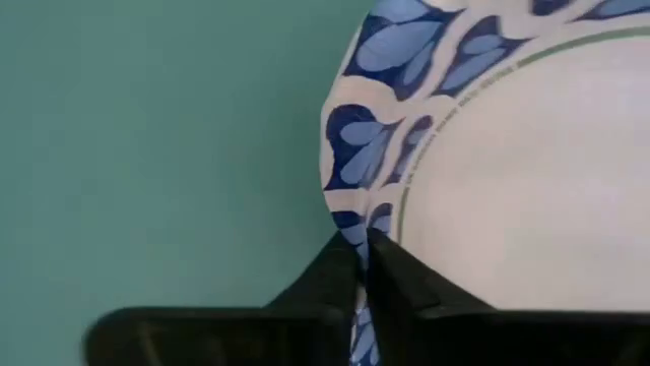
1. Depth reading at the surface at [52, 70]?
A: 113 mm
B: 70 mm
A
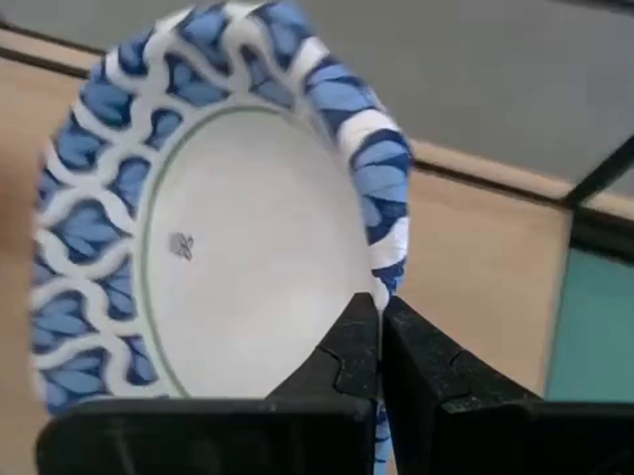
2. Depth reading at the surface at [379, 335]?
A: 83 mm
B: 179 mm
A
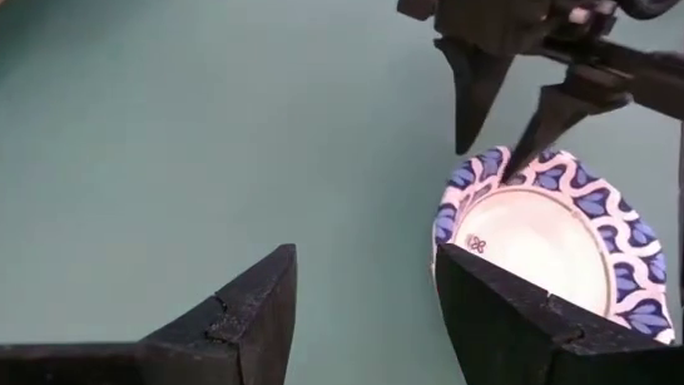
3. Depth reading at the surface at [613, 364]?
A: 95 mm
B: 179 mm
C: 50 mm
C
